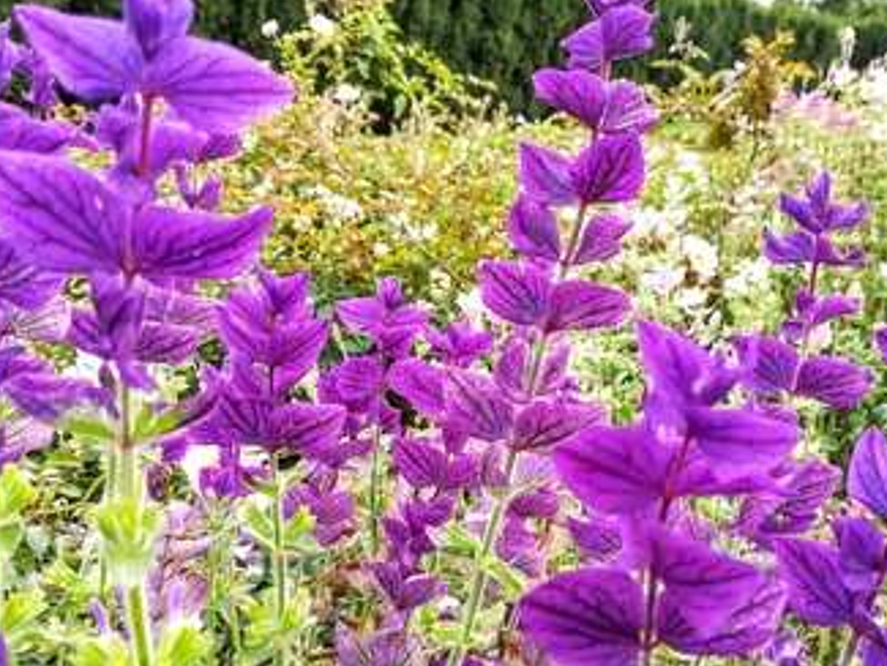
Depth to the purple flower spike near <156, 55>, please.
A. 0.080 m B. 0.139 m C. 0.241 m D. 0.420 m
Answer: D
What's the depth of the spot at pixel <683, 623> in this frame?
A. 0.892 m B. 0.443 m
Answer: B
When you look at this picture and think about how far things are from the camera, which would you say is nearer, the spot at pixel <263, 353> or the spot at pixel <686, 410>?
A. the spot at pixel <263, 353> B. the spot at pixel <686, 410>
Answer: B
I'd like the distance from the camera to the spot at pixel <126, 249>.
A. 0.929 m B. 0.435 m C. 4.251 m D. 1.988 m
Answer: B
Measure the spot at pixel <683, 623> to the purple flower spike near <156, 55>, straight line.
A. 0.089 m B. 0.364 m C. 0.044 m D. 0.180 m
Answer: D
dist the spot at pixel <263, 353> to the spot at pixel <686, 410>?
A. 0.230 m B. 1.060 m C. 0.494 m D. 2.276 m
Answer: A
